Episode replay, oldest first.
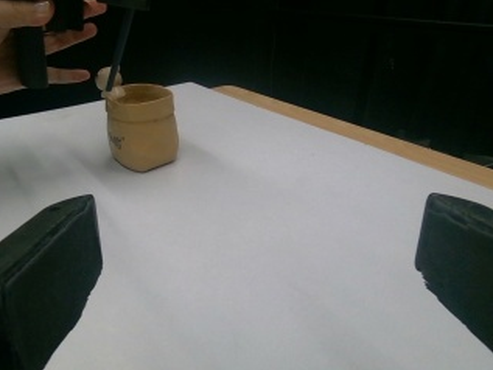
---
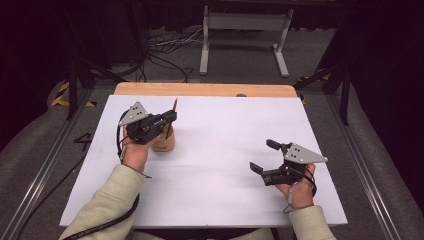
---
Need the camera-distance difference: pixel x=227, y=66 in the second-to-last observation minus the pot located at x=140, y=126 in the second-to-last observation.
0.814 m.
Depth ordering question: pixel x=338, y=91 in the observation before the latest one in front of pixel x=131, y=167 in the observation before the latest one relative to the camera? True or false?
False.
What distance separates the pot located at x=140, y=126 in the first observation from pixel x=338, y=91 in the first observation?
1.332 m.
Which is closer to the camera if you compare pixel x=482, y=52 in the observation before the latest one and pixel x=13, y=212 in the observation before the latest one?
Pixel x=13, y=212 in the observation before the latest one.
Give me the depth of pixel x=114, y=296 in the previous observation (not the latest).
0.222 m.
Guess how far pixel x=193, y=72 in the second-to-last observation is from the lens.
1.011 m.
